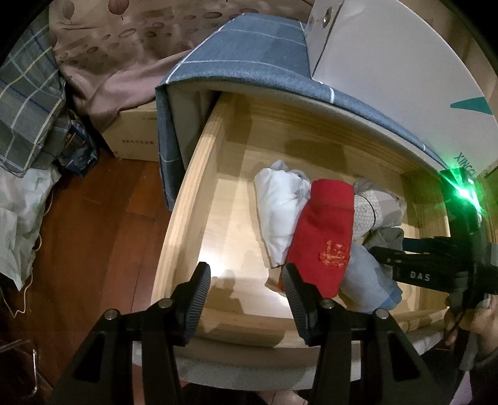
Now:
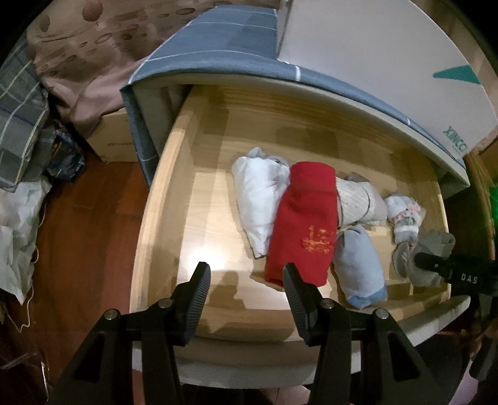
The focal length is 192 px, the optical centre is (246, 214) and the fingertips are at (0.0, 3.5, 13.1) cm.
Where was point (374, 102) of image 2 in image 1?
[396, 128]
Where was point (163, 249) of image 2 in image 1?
[187, 252]
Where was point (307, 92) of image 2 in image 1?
[339, 115]
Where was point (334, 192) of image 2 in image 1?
[352, 209]
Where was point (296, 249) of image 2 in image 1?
[313, 261]
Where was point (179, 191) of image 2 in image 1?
[204, 197]
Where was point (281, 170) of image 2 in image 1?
[302, 184]
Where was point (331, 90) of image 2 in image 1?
[360, 115]
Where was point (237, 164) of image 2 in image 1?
[261, 175]
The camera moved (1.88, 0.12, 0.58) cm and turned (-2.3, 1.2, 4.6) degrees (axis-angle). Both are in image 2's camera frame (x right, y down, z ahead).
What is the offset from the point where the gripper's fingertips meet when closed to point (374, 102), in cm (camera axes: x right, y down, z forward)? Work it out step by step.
In image 1: (396, 128)
Lens distortion: too large to triangulate
Depth ~ 12.1 cm
Right of the camera ~ 11.5 cm
Down from the camera ~ -10.0 cm
From the fingertips = (right, down, depth) - fingertips = (11.5, -10.0, 12.1) - (0.0, 3.5, 13.1) = (11.5, -13.5, -1.0) cm
Between the fingers? no
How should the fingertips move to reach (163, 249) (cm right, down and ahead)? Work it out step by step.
In image 1: (187, 252)
Lens distortion: too large to triangulate
Depth ~ 15.2 cm
Right of the camera ~ -7.1 cm
Down from the camera ~ 3.0 cm
From the fingertips = (right, down, depth) - fingertips = (-7.1, 3.0, 15.2) - (0.0, 3.5, 13.1) = (-7.1, -0.5, 2.1) cm
Between the fingers? no
